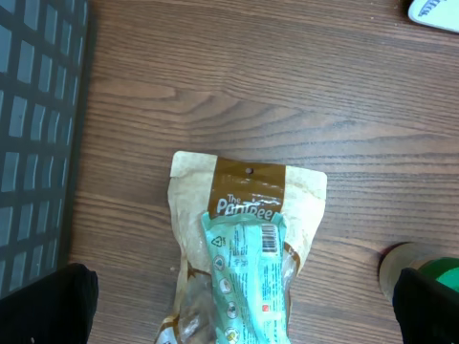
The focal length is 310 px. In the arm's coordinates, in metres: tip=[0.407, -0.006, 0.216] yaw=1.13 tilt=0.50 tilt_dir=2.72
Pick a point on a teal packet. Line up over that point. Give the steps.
Teal packet: at (244, 237)
Going straight down, the gripper lands at: (242, 219)
Offset right in the image ≈ 0.002 m
Offset up in the image ≈ -0.014 m
Image right, in the arm's axes = (cos(yaw), sin(yaw)) = (cos(1.13), sin(1.13)) = (0.427, 0.904)
Image up, in the arm's axes = (-sin(yaw), cos(yaw)) = (-0.904, 0.427)
Move = offset right · image right + offset up · image up = 0.002 · (0.427, 0.904) + (-0.014) · (-0.904, 0.427) = (0.014, -0.004) m
Target = tip + move = (0.407, -0.006) + (0.014, -0.004) = (0.421, -0.010) m
Distance to move = √(0.014² + (-0.004)²) = 0.015 m
Already lined up (within 0.02 m)? 0.015 < 0.02, so yes
